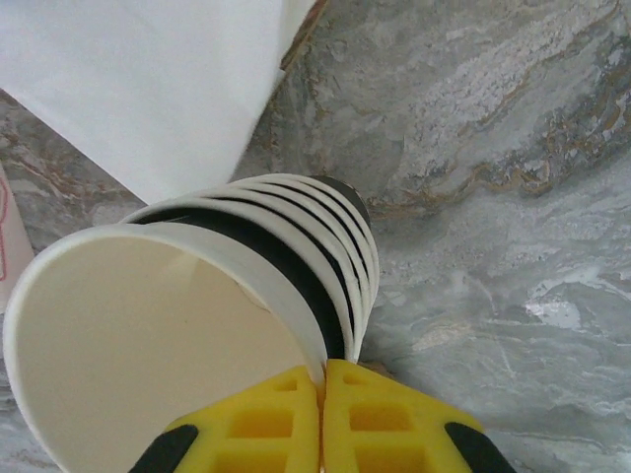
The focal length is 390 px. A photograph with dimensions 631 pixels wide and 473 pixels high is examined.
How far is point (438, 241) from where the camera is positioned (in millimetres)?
271

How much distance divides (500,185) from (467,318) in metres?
0.10

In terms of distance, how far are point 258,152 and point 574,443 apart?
32.3 cm

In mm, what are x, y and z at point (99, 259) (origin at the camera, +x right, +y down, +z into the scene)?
(-60, 6, 105)

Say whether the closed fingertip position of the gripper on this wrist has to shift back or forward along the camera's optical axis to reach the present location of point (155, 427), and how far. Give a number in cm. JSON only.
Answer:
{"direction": "forward", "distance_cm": 3.0}

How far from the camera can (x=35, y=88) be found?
23.0 centimetres

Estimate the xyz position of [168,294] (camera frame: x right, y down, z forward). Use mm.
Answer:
(-52, 20, 135)

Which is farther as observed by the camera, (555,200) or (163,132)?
(555,200)

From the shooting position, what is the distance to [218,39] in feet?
0.66

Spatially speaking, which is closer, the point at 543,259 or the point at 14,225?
the point at 543,259

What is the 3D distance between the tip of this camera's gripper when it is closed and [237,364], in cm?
5.9

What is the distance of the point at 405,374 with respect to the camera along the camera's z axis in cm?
30.3

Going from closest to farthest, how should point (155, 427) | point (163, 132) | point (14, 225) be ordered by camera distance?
point (155, 427) → point (163, 132) → point (14, 225)

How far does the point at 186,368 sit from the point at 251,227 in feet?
0.22

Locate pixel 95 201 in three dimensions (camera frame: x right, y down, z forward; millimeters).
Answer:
(-187, -30, 323)

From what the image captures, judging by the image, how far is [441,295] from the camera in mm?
281

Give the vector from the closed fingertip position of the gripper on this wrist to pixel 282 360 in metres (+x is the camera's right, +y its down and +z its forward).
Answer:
(-0.013, 0.009, 0.046)

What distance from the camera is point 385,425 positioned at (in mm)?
73

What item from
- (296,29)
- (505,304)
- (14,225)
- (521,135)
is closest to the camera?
(296,29)

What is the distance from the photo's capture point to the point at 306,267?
0.10 m

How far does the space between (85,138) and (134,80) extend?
4.6 cm

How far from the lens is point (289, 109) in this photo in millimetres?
270

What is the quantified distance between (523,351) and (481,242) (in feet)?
0.29

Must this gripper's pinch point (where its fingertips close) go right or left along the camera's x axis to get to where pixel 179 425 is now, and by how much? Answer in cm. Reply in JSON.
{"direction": "left", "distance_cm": 2.4}

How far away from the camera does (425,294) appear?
28.3 cm
